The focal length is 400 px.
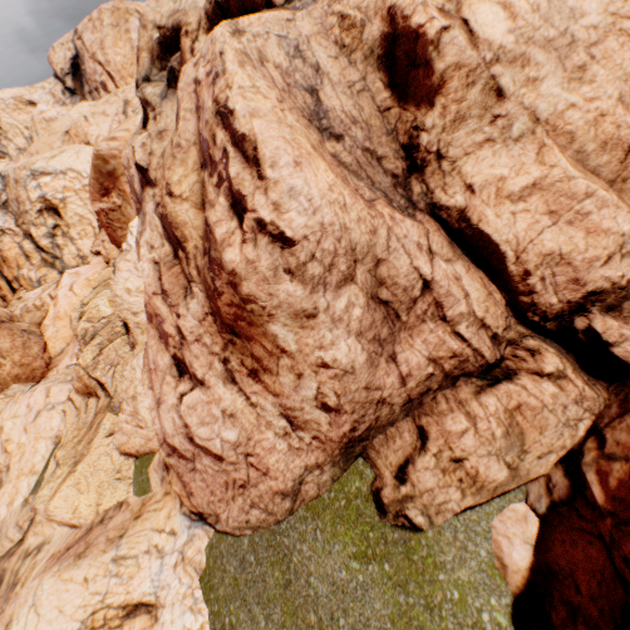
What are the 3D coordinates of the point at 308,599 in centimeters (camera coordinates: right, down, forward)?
(-7, 397, 591)

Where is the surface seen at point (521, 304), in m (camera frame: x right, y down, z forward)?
(2.71, -0.14, 5.05)

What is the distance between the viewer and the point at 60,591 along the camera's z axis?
7.77 metres

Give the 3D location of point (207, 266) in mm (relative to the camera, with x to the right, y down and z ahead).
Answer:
(-1380, -643, 5339)

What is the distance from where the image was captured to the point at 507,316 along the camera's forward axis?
5.16 metres

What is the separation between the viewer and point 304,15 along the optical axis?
5107 mm

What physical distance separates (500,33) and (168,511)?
9487mm

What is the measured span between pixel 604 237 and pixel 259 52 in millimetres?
4708

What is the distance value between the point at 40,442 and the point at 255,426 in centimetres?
1239

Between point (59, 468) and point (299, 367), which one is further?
point (59, 468)

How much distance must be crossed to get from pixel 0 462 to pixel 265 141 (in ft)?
52.9

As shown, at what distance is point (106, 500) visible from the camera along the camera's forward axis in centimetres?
1002

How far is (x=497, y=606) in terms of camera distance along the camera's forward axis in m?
4.74

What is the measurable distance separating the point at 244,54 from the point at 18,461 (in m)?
15.7

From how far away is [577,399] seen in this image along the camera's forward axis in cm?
477

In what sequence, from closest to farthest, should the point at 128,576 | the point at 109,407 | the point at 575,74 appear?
1. the point at 575,74
2. the point at 128,576
3. the point at 109,407

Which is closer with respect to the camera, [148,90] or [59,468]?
[148,90]

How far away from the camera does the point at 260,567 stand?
6.68m

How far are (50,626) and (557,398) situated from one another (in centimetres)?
877

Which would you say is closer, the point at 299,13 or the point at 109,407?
the point at 299,13

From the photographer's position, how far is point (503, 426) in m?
4.89

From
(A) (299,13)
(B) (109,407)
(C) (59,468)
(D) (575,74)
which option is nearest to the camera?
(D) (575,74)

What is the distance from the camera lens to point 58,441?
14.5 metres
